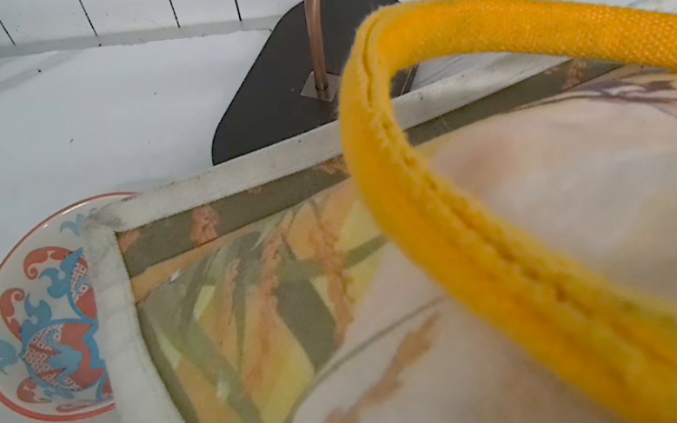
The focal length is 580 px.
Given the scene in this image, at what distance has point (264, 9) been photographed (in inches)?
19.81

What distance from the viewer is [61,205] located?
0.40 meters

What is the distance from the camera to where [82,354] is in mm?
329

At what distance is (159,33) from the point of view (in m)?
0.50

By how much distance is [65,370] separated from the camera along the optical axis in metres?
0.32

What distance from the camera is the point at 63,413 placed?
28.1 centimetres

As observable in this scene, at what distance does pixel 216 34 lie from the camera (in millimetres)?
503

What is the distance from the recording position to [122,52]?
1.567ft

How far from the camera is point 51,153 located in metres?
0.43
